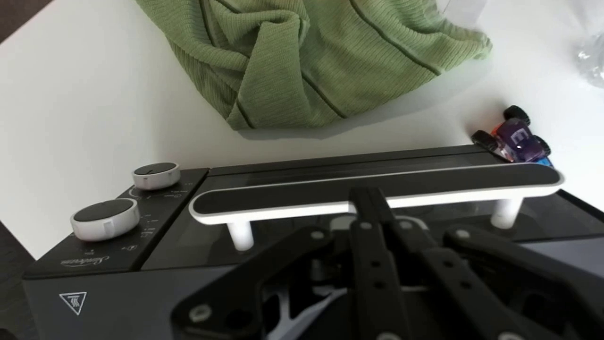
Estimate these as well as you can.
Q1. So which is further, the point at (2, 100) or the long handle near (282, 198)?
A1. The point at (2, 100) sits farther back.

Q2. What is the distance between the camera and the point at (507, 237)?
A2. The camera is 19.6 cm from the point at (507, 237).

Q3. Roughly how far is the long handle near (282, 198) from the point at (35, 249) in the actual scene?
A3. It comes to 40.5 cm.

Q4. Check which of the point at (35, 249) and the point at (327, 123) is farther from the camera.
A4. The more distant is the point at (35, 249).

Q5. Tell me how far into the scene the point at (590, 43) sits, measured from the camera.
A5. 35.8 cm, roughly.

